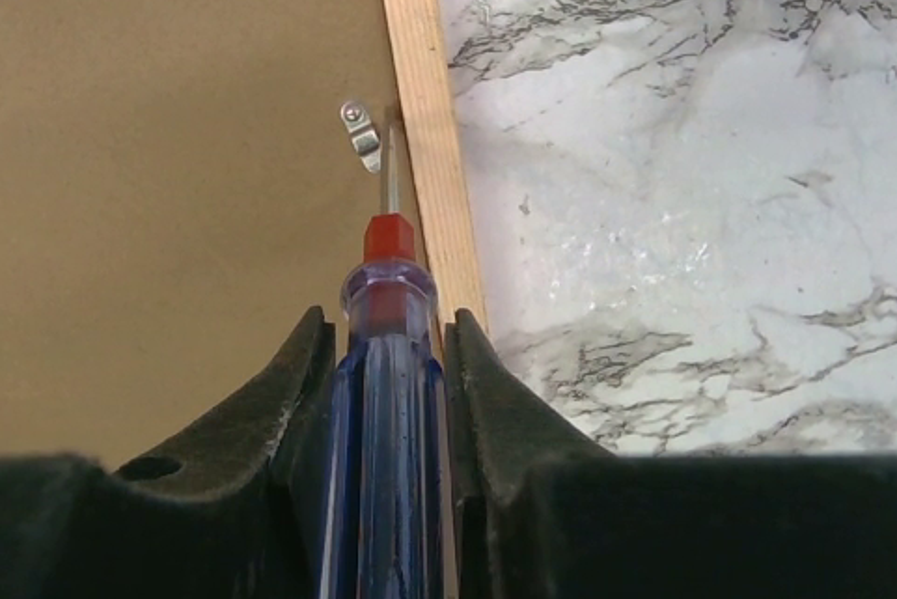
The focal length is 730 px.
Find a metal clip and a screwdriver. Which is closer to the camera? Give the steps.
Metal clip: pixel (364, 137), depth ≈ 23.0 cm
Screwdriver: pixel (388, 553), depth ≈ 9.4 cm
Comparison: 9.4 < 23.0
Closer to the camera: screwdriver
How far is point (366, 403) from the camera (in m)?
0.113
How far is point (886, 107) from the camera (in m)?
0.235
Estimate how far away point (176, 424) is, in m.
0.255
